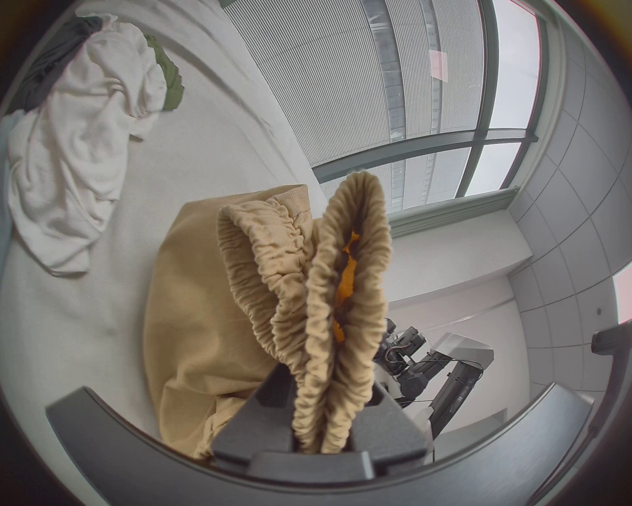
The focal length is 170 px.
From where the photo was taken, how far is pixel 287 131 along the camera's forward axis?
76.3 cm

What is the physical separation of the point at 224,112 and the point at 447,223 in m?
2.416

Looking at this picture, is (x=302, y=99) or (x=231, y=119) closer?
(x=231, y=119)

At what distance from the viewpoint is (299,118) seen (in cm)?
94.5

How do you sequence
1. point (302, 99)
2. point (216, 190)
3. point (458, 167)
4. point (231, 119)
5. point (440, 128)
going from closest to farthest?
point (216, 190) < point (231, 119) < point (302, 99) < point (440, 128) < point (458, 167)

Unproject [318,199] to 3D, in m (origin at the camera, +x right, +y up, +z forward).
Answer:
(0.019, 0.353, 1.094)

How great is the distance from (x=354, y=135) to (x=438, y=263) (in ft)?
5.418

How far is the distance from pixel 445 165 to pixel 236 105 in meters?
1.788

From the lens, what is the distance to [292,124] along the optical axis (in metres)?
0.980

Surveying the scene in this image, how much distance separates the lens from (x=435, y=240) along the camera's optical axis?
1834 millimetres

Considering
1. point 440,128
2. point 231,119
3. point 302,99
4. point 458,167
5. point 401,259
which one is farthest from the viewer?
point 401,259

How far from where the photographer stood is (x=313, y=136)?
1084mm

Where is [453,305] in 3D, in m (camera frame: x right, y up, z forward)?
(1.947, -0.737, 1.935)

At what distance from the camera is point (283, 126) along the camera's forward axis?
72.3 centimetres

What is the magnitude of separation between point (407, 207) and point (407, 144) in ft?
2.488

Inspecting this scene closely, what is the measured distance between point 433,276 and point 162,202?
7.276 ft

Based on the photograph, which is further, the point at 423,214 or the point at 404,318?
the point at 404,318

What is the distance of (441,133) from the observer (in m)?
1.056

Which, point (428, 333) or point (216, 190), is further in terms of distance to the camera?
point (428, 333)

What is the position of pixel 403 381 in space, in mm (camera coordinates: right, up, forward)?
(201, -293, 306)

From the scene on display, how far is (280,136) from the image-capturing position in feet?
2.068

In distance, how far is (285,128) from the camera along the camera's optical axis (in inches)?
29.35

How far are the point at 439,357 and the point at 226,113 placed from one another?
29.05 inches
